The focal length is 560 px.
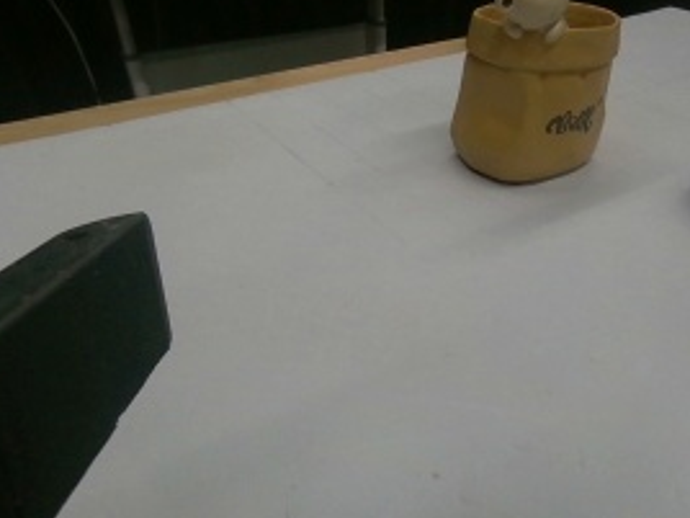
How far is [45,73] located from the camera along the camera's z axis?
1522mm

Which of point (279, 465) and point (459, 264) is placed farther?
point (459, 264)

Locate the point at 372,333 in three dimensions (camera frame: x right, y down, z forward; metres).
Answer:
(0.010, 0.028, 0.206)

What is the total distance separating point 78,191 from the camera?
31.0cm

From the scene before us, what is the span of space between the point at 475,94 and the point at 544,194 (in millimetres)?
63

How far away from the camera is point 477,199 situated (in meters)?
0.28

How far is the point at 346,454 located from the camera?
16.5 cm

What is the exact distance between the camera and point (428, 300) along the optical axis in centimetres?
22.0

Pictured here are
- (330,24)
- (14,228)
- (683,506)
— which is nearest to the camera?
(683,506)

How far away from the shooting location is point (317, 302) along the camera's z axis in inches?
8.76

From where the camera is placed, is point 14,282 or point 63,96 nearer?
point 14,282

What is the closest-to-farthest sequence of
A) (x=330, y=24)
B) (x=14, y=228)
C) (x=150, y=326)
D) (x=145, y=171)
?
1. (x=150, y=326)
2. (x=14, y=228)
3. (x=145, y=171)
4. (x=330, y=24)

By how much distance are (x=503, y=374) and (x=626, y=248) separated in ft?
0.33

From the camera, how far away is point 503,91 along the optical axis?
26.9 centimetres

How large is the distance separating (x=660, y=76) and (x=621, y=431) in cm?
37.2

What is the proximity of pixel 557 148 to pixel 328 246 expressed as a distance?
0.428 ft

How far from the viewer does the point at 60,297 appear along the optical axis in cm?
6.8

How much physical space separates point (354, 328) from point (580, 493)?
0.10m

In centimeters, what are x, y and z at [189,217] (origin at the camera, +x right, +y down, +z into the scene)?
(-7.4, -2.0, 28.3)

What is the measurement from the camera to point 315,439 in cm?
17.0

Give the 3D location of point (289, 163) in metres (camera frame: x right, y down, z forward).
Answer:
(-0.030, -0.054, 0.326)

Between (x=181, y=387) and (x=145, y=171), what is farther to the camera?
(x=145, y=171)

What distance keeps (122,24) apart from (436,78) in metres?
1.32
